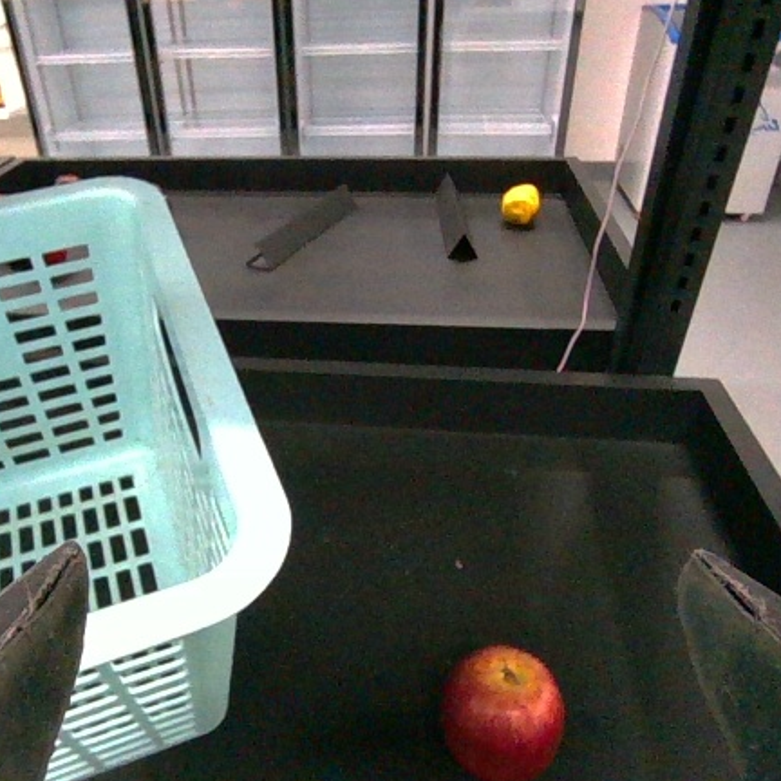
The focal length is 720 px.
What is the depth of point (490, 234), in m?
1.272
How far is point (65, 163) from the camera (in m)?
1.535
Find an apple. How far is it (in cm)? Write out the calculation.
Position in the image: (505, 711)
Opposite edges: (442, 715), (566, 715)
Span in pixels = 566 - 442 = 124 px
Real span ~ 8.0 cm
Distance = focal length * real span / span in pixels = 720 * 8.0 / 124 = 46.5 cm
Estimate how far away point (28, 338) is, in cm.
42.5
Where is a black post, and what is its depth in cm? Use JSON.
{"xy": [684, 169], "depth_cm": 66.6}
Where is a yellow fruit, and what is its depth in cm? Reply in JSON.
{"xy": [519, 203], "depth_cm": 128.1}
